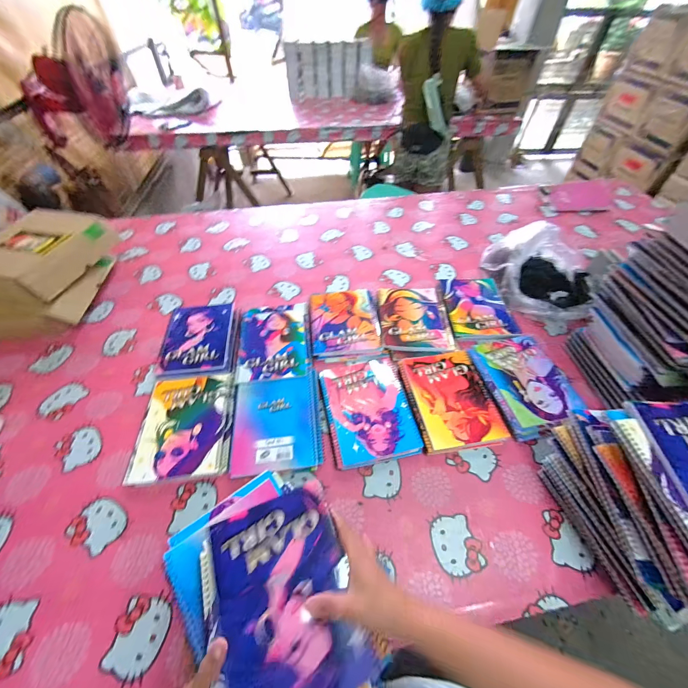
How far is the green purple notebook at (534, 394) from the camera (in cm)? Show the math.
Edges: (480, 342), (537, 438)
True size ≈ 23.3 cm
Size in the image = √((537 − 480)² + (438 − 342)²) = 112 px
Focal length ≈ 290 px
Distance = focal length × true size ÷ size in the image = 290 × 23.3 ÷ 112 = 60.3 cm
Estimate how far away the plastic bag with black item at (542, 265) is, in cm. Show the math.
Edges: (511, 231), (574, 321)
True size ≈ 28.7 cm
Size in the image = √((574 − 511)² + (321 − 231)²) = 110 px
Distance = focal length × true size ÷ size in the image = 290 × 28.7 ÷ 110 = 75.7 cm
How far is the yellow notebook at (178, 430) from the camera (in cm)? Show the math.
Edges: (177, 378), (177, 479)
True size ≈ 19.5 cm
Size in the image = 479 − 378 = 101 px
Distance = focal length × true size ÷ size in the image = 290 × 19.5 ÷ 101 = 56.0 cm
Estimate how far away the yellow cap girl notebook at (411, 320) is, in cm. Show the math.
Edges: (379, 320), (447, 320)
True size ≈ 16.9 cm
Size in the image = 447 − 379 = 68 px
Distance = focal length × true size ÷ size in the image = 290 × 16.9 ÷ 68 = 72.1 cm
